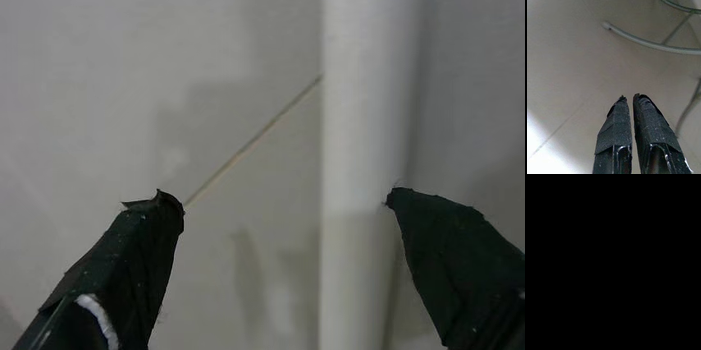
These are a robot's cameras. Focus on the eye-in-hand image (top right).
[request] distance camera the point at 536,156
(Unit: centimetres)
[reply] 34.7 centimetres.
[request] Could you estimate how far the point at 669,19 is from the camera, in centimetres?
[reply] 81.0 centimetres.
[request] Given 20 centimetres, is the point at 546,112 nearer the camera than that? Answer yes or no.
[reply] No.
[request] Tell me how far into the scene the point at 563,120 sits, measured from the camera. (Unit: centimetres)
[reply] 39.8 centimetres.
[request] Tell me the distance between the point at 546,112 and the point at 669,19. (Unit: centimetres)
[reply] 77.2 centimetres.
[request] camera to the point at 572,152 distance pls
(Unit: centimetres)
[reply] 39.1 centimetres.
